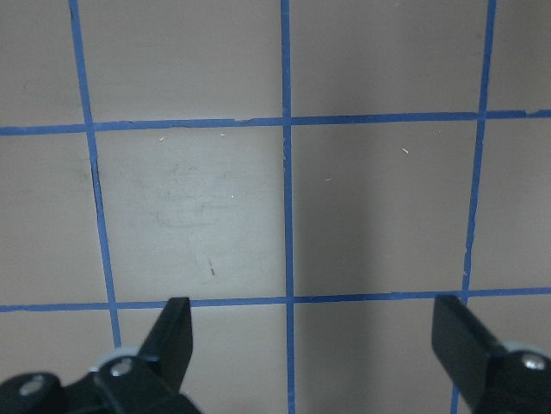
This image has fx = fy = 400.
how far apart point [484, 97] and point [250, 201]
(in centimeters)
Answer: 31.6 centimeters
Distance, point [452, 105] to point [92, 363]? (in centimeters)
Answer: 59.4 centimeters
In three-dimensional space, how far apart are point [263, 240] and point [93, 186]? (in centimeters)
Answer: 22.7 centimeters
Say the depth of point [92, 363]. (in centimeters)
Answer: 56.8 centimeters
